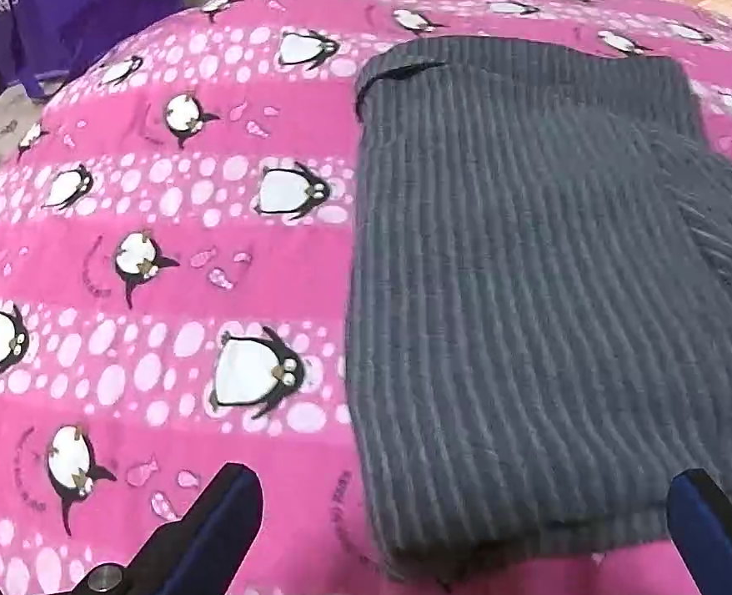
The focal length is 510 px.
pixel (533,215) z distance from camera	25 centimeters
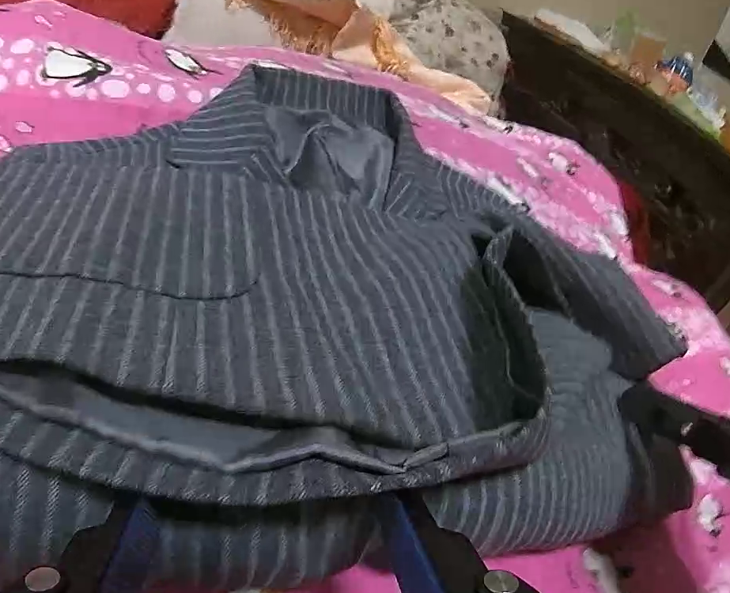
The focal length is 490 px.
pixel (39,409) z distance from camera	10 centimeters
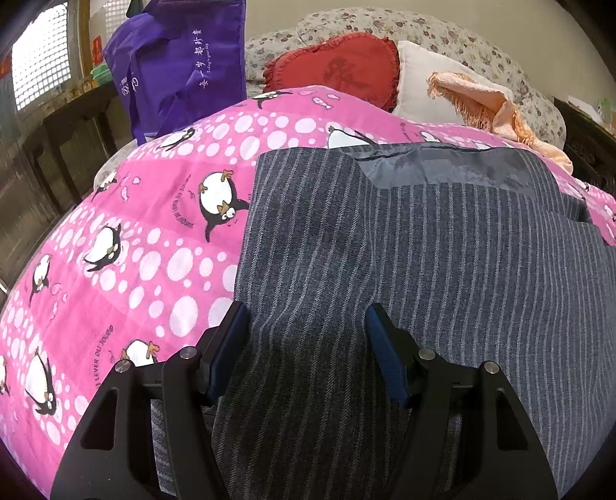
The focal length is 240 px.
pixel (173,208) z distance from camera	17 centimeters
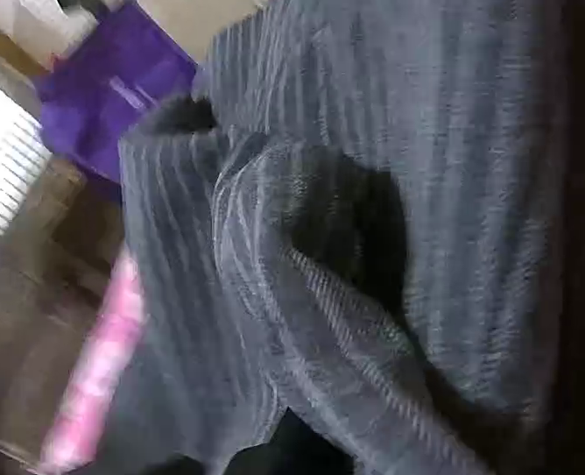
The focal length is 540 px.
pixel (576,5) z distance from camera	9 centimeters
